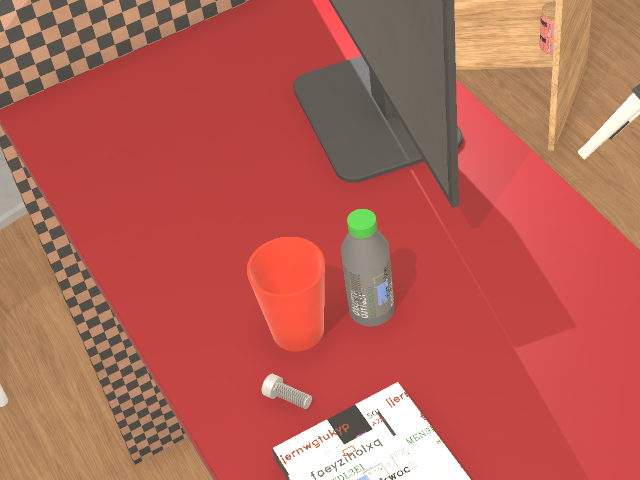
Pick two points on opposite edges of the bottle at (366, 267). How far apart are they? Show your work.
True size ≈ 5.0 cm
Opposite edges: (344, 270), (390, 264)
Size in the image = √((390 - 344)² + (270 - 264)²) = 46 px
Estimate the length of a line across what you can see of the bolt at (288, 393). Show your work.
True size ≈ 5.4 cm
Opposite edges: (264, 382), (309, 404)
Size in the image = √((309 - 264)² + (404 - 382)²) = 50 px
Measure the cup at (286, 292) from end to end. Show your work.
True size ≈ 12.7 cm
Opposite edges: (286, 237), (286, 349)
Size in the image = 349 - 237 = 112 px
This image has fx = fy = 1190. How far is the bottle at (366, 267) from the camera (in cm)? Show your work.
Distance from the camera = focal length · true size / size in the image = 1190 · 5.0 / 46 = 129.3 cm
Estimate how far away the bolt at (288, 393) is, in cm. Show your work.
Distance from the camera = focal length · true size / size in the image = 1190 · 5.4 / 50 = 128.5 cm
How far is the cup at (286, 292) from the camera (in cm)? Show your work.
Distance from the camera = focal length · true size / size in the image = 1190 · 12.7 / 112 = 134.9 cm
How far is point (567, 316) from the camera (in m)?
1.317
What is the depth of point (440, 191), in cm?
146.2
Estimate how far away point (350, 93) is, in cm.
158.4
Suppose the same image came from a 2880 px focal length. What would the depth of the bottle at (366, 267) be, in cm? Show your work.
Distance from the camera = focal length · true size / size in the image = 2880 · 5.0 / 46 = 313.0 cm
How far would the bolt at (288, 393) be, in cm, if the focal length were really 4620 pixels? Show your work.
Distance from the camera = focal length · true size / size in the image = 4620 · 5.4 / 50 = 499.0 cm
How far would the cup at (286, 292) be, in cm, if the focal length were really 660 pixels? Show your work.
Distance from the camera = focal length · true size / size in the image = 660 · 12.7 / 112 = 74.8 cm
